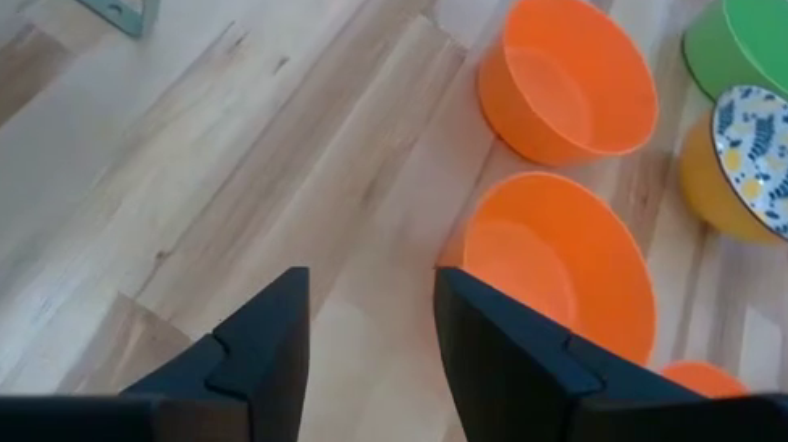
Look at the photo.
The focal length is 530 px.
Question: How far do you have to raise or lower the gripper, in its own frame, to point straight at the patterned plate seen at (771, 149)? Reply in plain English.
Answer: The gripper should go 3.8 cm down.

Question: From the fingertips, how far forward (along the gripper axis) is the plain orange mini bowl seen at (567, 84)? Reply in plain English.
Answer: 29.1 cm in the pointing direction.

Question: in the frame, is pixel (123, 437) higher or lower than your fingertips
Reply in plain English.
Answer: Pixel (123, 437) is lower in the frame.

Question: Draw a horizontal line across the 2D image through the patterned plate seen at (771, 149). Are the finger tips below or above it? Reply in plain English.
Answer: The finger tips appear below the patterned plate seen at (771, 149) in the 2D image.

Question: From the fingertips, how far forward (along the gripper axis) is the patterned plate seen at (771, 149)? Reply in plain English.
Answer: 28.2 cm in the pointing direction.

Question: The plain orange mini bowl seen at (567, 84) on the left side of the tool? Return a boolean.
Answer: false

